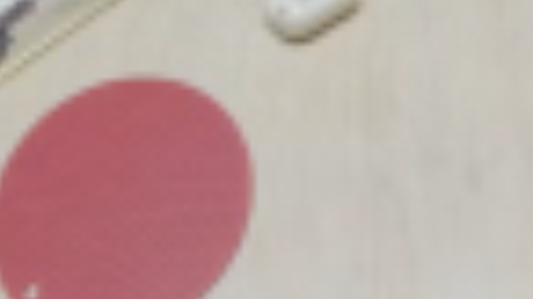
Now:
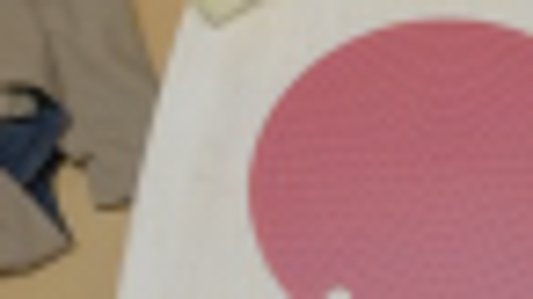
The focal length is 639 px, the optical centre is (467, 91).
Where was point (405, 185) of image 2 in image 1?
[80, 212]
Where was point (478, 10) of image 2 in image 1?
[163, 68]
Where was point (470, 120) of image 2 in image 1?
[132, 160]
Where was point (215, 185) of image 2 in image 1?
out of view
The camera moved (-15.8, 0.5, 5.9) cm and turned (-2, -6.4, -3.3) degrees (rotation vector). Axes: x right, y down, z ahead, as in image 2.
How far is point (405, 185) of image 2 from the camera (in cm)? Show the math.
Match in image 1: (80, 212)
Lens distortion: too large to triangulate
Depth by eye: about 27.1 cm
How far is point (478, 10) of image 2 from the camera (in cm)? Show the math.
Match in image 1: (163, 68)
Lens distortion: too large to triangulate
Depth by eye: about 34.1 cm
